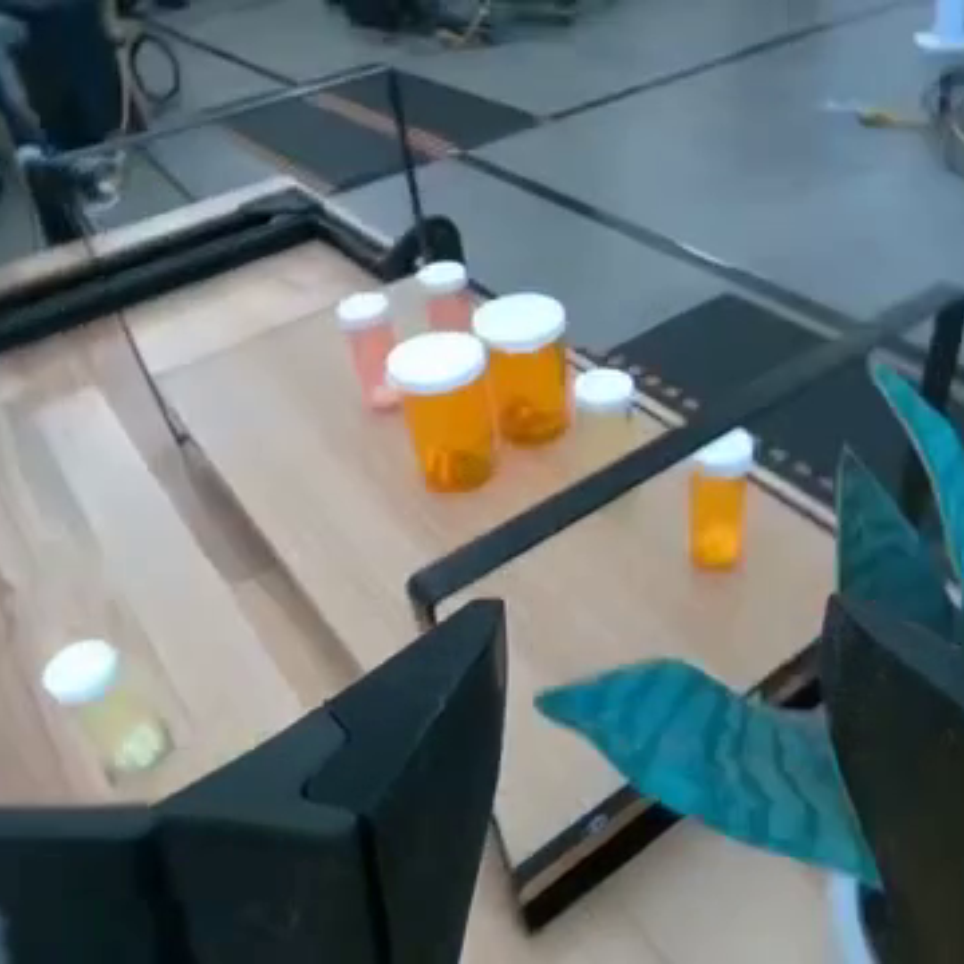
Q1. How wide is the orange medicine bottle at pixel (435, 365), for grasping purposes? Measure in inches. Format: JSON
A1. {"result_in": 1.5}

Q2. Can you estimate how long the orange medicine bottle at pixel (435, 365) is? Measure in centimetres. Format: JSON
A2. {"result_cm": 7.7}

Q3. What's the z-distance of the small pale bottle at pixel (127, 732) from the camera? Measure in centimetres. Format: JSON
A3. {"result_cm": 36.9}

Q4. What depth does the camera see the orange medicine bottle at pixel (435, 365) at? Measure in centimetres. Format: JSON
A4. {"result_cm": 39.0}

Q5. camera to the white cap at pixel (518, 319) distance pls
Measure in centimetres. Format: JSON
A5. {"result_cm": 41.9}

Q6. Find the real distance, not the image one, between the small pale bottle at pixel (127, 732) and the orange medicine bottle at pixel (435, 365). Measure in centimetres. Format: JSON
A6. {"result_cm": 20.6}

